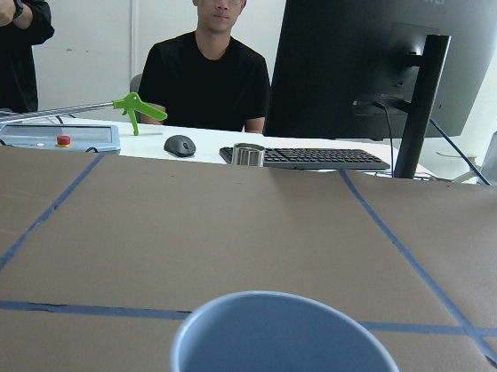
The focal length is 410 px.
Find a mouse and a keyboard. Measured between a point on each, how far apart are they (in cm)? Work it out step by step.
Mouse: at (178, 146), depth ≈ 106.2 cm
Keyboard: at (307, 159), depth ≈ 106.8 cm
Difference across the image ≈ 33.6 cm
Depth difference = 106.8 - 106.2 = 0.6 cm
Total distance = √(difference across the image² + depth difference²) = √(33.6² + 0.6²) = 33.6 cm
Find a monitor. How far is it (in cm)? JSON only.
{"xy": [359, 70], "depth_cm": 74.7}
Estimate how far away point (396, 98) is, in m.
0.807
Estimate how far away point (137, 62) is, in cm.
244.6
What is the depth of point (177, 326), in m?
0.309
